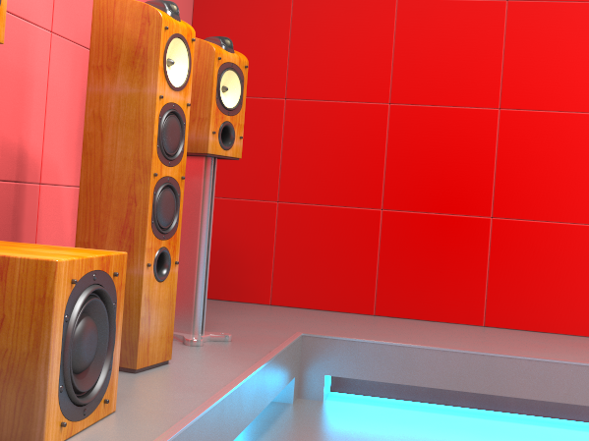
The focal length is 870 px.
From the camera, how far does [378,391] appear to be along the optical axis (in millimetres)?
3530

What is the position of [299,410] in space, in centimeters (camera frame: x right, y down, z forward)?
(2, 69, 319)

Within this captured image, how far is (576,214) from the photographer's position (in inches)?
156

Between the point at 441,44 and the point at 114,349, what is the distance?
2.65 meters

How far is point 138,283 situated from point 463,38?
2.30m

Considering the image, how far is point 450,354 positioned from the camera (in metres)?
3.28

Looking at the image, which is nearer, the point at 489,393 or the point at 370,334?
the point at 489,393

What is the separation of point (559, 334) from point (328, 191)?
1.23 metres

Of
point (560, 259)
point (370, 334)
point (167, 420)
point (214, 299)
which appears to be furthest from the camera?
point (214, 299)

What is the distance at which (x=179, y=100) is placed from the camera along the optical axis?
2485mm

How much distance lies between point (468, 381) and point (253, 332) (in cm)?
82

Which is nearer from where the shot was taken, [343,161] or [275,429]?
[275,429]

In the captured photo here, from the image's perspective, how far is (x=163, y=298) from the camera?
2491 mm

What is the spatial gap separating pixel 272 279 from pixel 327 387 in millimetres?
861

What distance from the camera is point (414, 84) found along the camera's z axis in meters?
4.09

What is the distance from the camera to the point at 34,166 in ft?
9.09

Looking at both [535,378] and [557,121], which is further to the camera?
[557,121]

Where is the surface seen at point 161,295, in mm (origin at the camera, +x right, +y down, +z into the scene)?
(-379, 213, 2478)

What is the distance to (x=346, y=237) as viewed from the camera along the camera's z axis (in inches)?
163

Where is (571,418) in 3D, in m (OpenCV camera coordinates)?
(1.06, 0.76, 3.40)

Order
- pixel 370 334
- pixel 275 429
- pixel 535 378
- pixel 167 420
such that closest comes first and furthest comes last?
pixel 167 420 < pixel 275 429 < pixel 535 378 < pixel 370 334

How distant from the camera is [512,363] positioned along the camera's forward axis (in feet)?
10.6

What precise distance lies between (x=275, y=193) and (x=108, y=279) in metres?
2.39
